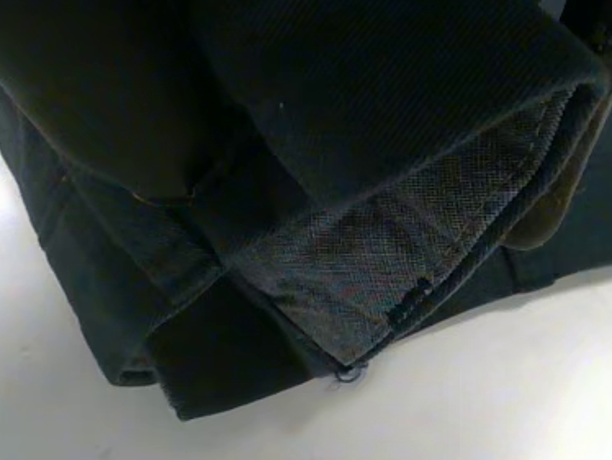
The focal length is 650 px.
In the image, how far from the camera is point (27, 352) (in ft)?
0.534

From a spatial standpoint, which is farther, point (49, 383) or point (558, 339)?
point (558, 339)

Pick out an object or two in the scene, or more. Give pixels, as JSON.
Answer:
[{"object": "garment", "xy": [295, 56]}]

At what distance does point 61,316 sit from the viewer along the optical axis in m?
0.170

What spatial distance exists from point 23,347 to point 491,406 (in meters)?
0.141

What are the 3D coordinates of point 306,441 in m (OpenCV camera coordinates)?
(0.000, 0.059, 0.180)

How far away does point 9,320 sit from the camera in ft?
0.540

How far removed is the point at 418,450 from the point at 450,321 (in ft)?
0.146

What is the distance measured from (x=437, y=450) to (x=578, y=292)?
90 millimetres

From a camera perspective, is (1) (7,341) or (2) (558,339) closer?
(1) (7,341)

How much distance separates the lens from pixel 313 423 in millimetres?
183

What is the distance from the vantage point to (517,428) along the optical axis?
20.8 cm

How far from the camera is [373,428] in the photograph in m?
0.189

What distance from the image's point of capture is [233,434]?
0.174 meters

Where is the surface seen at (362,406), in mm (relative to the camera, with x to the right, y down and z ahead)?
(17, 52, 191)

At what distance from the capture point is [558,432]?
0.213 metres

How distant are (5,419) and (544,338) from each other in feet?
0.563

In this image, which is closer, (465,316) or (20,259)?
(20,259)
